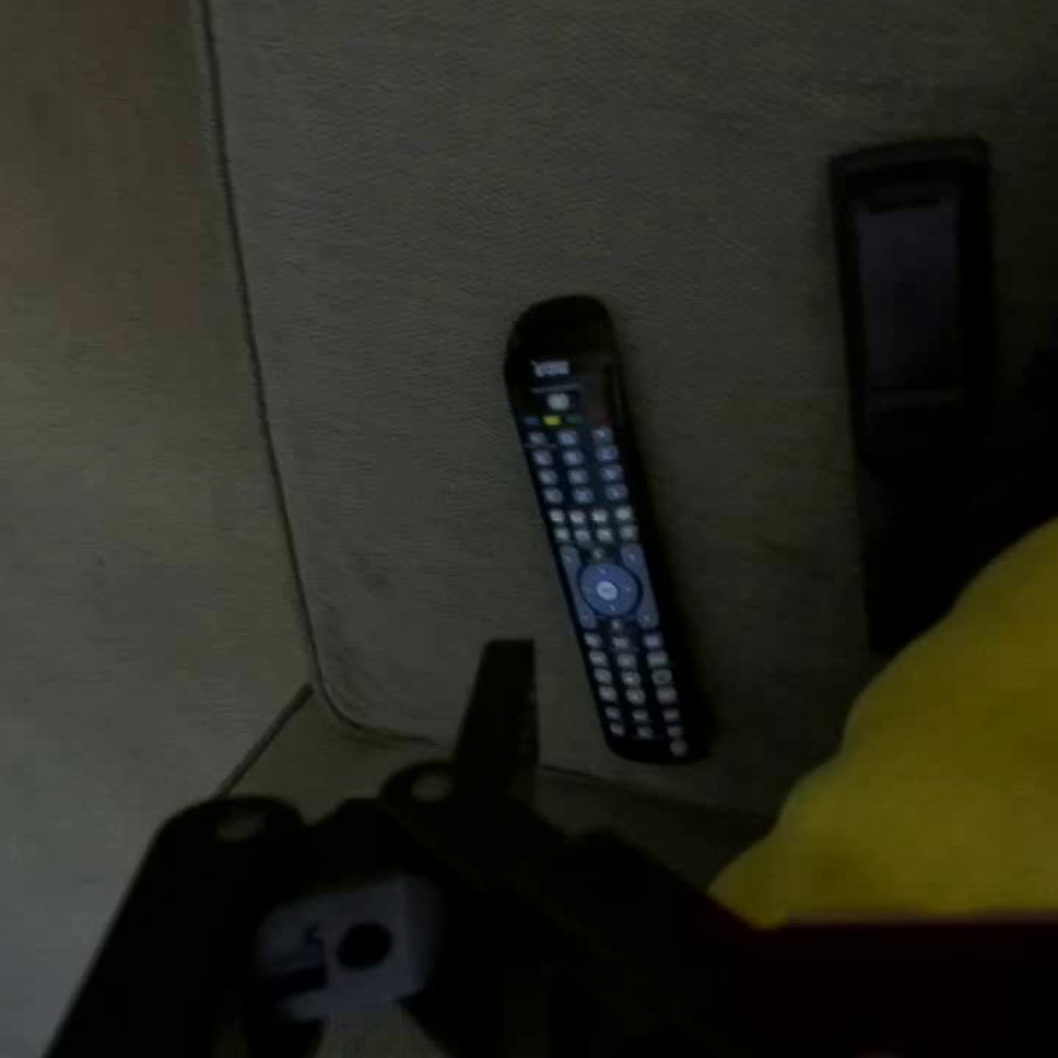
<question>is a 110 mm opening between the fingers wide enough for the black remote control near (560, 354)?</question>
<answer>yes</answer>
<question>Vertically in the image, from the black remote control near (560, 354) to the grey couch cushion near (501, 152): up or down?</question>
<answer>up</answer>
